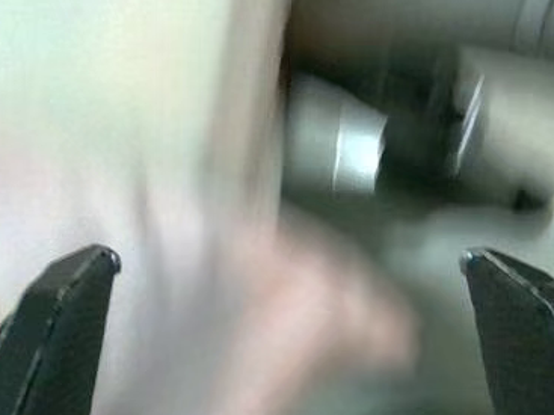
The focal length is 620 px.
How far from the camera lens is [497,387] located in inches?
4.12

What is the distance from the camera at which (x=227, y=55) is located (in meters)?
0.307

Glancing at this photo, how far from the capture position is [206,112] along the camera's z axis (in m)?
0.286

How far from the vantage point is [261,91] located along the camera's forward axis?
302 mm

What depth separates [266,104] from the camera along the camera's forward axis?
0.992 ft

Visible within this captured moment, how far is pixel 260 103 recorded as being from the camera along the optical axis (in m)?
0.298
